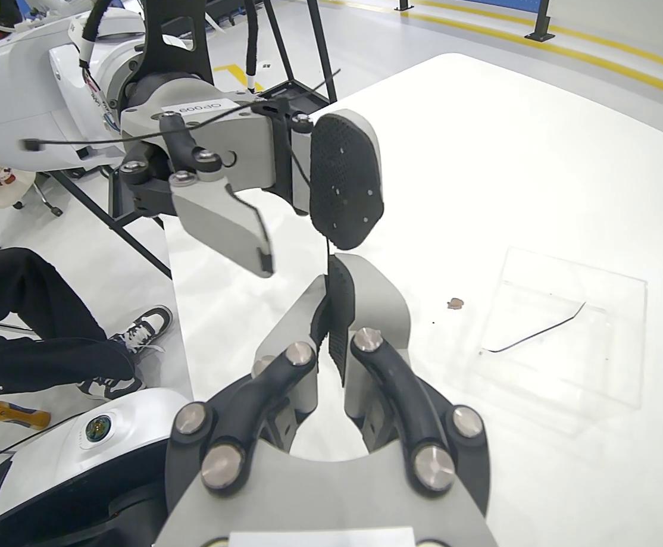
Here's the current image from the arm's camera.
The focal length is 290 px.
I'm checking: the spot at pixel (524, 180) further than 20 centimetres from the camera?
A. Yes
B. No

A

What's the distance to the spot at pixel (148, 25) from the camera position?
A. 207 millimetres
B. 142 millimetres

B

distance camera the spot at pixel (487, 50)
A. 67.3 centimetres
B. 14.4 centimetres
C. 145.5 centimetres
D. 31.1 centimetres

C

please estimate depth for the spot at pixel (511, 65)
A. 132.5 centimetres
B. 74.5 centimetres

A

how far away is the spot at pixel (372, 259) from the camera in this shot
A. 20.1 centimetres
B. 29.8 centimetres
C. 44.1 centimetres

B

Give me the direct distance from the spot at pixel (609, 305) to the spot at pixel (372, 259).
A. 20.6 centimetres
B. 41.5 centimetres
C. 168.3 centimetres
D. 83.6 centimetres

A

